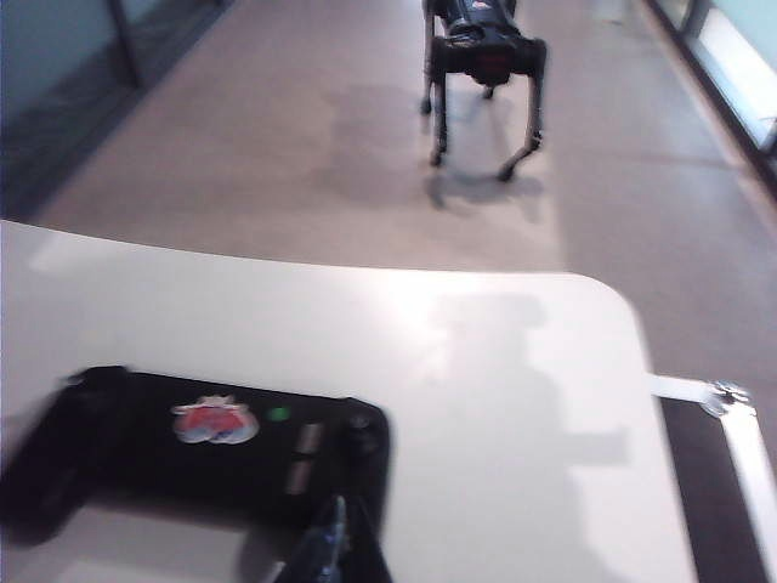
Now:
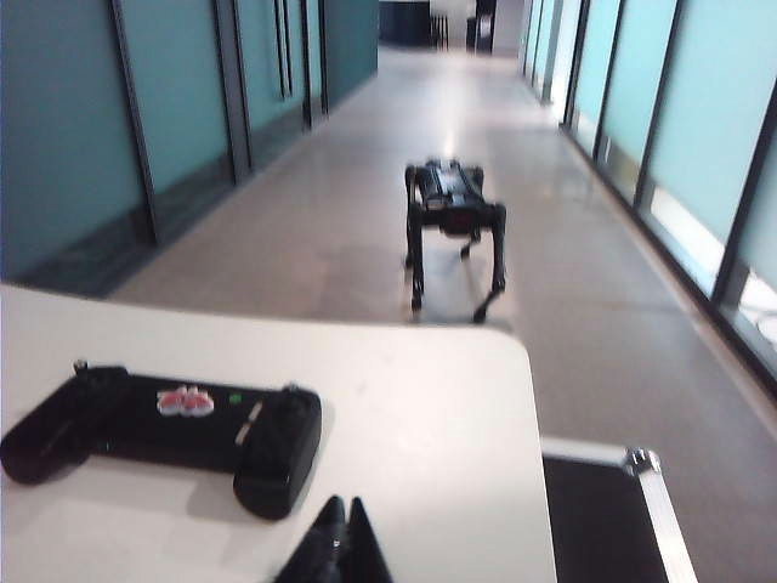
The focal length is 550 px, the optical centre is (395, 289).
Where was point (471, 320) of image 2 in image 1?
[497, 178]
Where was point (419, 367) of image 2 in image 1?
[501, 337]
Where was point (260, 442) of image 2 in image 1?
[325, 499]
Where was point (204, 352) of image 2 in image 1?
[227, 316]
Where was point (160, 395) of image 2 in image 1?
[179, 411]
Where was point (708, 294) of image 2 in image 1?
[758, 143]
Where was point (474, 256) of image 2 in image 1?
[499, 99]
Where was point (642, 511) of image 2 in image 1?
[728, 463]
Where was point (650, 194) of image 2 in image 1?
[701, 18]
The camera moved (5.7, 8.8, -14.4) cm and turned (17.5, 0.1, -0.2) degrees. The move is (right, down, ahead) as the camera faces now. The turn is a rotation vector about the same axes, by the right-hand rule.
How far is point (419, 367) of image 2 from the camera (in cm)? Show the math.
In image 1: (501, 337)
Lens distortion: small
With the camera's turn undone = (501, 337) rotated by (-17.5, -0.1, 0.2) degrees = (508, 517)
Parallax in y = 517 - 367 = 150 px
Pixels from centre = 517 - 289 = 228 px
Depth = (focal length * move down - pixels from centre * move ahead) / parallax = (550 * 8.8 - 228 * (-14.4)) / 150 = (4840 - (-3283.2)) / 150 = 8123.2 / 150 = 54.2 cm
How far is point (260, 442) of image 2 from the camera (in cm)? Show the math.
In image 1: (325, 499)
Lens distortion: small
With the camera's turn undone = (325, 499) rotated by (-17.5, -0.1, 0.2) degrees = (309, 725)
Parallax in y = 725 - 442 = 283 px
Pixels from centre = 725 - 289 = 436 px
Depth = (focal length * move down - pixels from centre * move ahead) / parallax = (550 * 8.8 - 436 * (-14.4)) / 283 = (4840 - (-6278.4)) / 283 = 11118.4 / 283 = 39.3 cm
